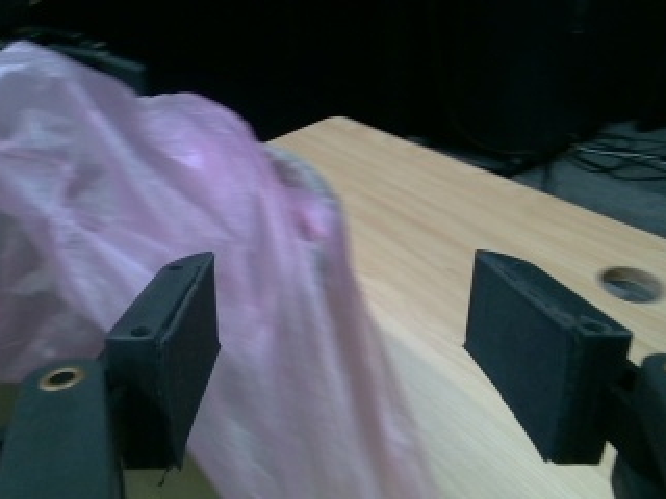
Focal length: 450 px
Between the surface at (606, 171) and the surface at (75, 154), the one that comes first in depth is the surface at (75, 154).
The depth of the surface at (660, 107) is 196.5 centimeters.
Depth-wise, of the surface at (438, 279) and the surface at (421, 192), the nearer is the surface at (438, 279).
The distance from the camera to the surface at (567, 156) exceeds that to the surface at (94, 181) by 174.1 centimeters.
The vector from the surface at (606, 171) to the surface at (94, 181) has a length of 199.7 centimeters.
